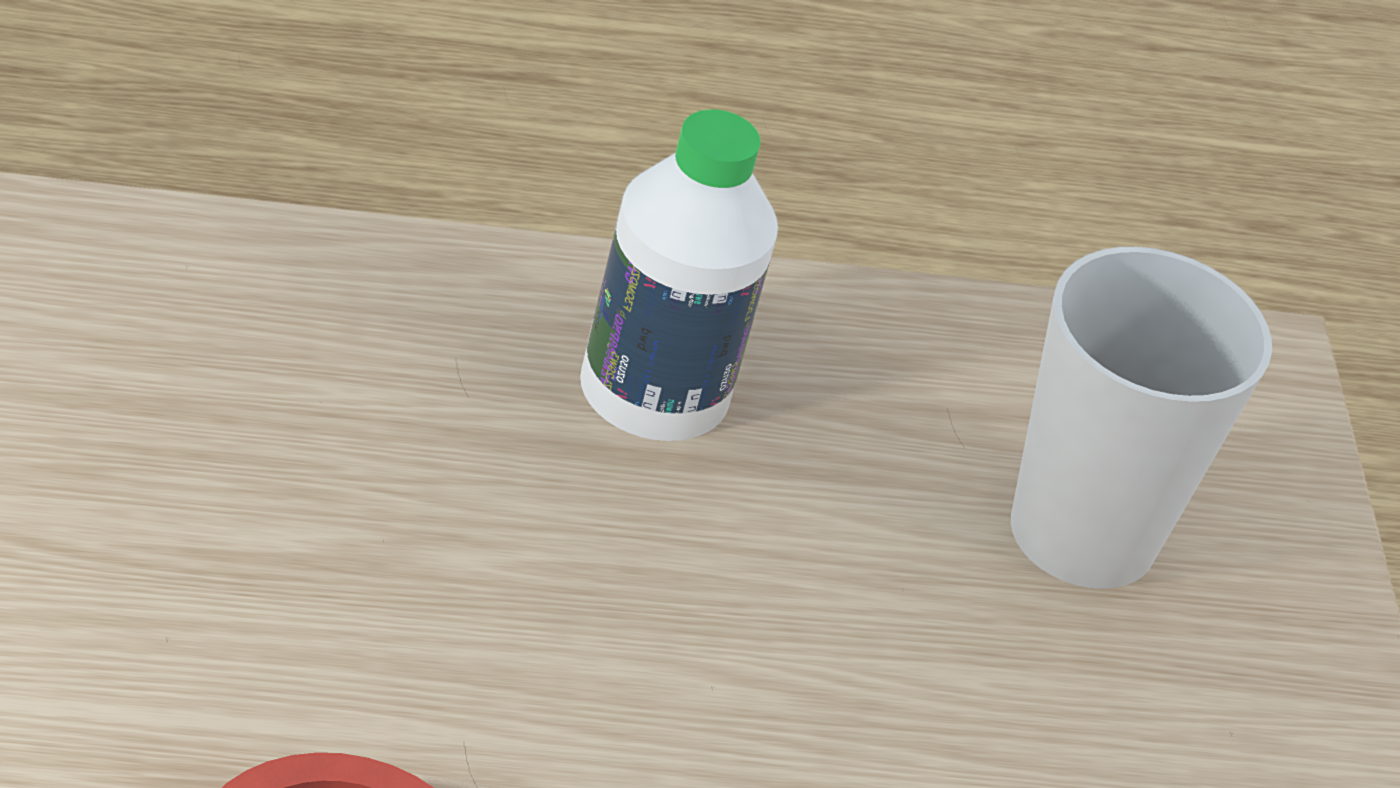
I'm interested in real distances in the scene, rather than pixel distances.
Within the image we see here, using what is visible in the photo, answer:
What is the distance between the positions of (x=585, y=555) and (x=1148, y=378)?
0.761 ft

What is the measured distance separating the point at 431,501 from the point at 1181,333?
11.59 inches

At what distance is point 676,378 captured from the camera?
1.506 m

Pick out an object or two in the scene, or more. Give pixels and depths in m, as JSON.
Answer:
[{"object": "cup", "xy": [1121, 433], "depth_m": 1.449}]

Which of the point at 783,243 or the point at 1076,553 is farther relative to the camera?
the point at 783,243

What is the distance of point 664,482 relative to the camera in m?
1.512

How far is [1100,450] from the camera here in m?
1.459

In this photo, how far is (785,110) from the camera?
10.493 feet

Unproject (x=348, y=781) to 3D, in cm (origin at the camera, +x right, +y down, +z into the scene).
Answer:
(-12.0, 13.2, 134.1)

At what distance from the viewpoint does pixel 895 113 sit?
10.577 feet

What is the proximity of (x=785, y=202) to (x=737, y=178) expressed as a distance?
1656 mm

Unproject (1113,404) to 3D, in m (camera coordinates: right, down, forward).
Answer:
(0.152, 0.004, 1.440)

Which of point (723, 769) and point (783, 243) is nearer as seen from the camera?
point (723, 769)

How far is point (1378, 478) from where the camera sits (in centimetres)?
301.4

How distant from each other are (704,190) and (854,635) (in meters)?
0.176

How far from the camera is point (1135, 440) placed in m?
1.449

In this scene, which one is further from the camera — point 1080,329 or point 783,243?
point 783,243

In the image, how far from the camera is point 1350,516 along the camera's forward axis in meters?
1.576
